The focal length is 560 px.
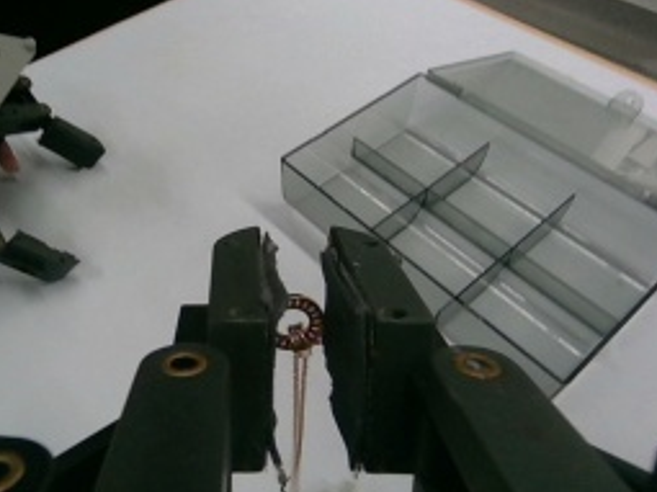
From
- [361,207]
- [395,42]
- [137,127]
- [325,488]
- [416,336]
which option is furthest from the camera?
[395,42]

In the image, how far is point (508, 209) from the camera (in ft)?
1.189

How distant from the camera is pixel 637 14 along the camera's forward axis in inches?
64.76

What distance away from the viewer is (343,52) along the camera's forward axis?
468mm

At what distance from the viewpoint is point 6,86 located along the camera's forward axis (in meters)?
0.255

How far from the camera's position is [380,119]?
37.1cm

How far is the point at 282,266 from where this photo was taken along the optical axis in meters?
0.330

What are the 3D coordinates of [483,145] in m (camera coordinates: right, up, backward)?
(0.096, 0.064, -0.373)

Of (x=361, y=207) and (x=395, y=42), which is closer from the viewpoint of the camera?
(x=361, y=207)

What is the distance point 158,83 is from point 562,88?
1.003 ft

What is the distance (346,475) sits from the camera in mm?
262

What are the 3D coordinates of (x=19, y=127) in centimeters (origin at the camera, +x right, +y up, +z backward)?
(-19.6, 7.5, -33.0)

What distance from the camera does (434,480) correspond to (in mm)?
74

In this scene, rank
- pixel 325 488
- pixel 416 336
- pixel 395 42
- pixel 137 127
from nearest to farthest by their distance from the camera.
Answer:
pixel 416 336, pixel 325 488, pixel 137 127, pixel 395 42

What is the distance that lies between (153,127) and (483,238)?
241 millimetres

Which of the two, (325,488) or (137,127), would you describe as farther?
(137,127)

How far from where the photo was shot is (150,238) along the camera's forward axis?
13.29 inches

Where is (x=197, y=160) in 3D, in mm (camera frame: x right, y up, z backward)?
(-92, 59, -381)

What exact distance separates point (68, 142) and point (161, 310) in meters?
0.138

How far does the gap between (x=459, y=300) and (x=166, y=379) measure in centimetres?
25.0

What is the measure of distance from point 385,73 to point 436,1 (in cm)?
12.2

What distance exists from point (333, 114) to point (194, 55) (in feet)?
0.448

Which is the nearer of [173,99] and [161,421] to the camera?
[161,421]
